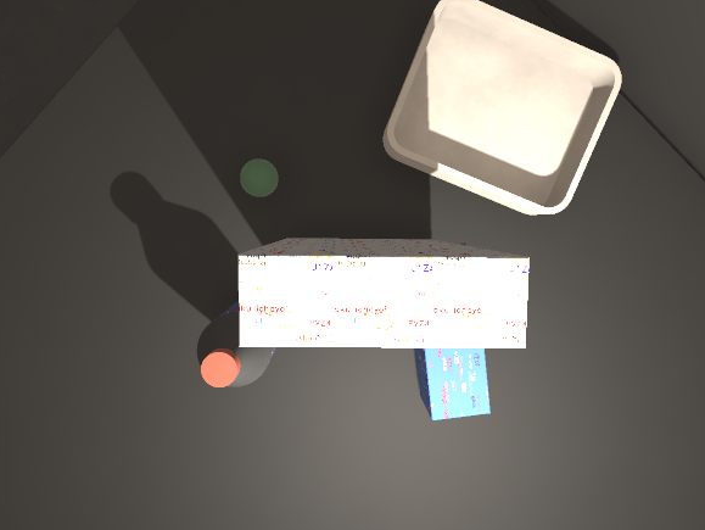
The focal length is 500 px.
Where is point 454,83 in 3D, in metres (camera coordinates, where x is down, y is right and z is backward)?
(-0.211, 0.119, -0.590)

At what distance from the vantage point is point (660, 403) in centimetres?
63.5

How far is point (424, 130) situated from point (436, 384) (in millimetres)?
290

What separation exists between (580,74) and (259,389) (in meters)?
0.533

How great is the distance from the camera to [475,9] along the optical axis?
1.782 feet

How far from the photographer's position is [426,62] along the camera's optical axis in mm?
587

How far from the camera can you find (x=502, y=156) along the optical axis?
0.599 m

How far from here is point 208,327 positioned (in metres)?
0.467

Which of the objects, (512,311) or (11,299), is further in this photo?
(11,299)

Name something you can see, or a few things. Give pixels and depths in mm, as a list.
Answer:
- tray (501, 106): 594 mm
- ball (258, 178): 553 mm
- box (381, 295): 300 mm

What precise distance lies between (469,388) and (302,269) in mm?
320

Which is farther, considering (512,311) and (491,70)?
(491,70)

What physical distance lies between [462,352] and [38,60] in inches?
55.26

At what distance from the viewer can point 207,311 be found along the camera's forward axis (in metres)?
0.606

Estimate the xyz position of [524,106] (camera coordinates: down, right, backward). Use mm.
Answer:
(-185, 201, -595)

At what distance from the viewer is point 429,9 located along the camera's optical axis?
585 mm

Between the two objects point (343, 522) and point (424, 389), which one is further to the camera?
point (343, 522)

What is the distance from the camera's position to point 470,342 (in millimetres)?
304
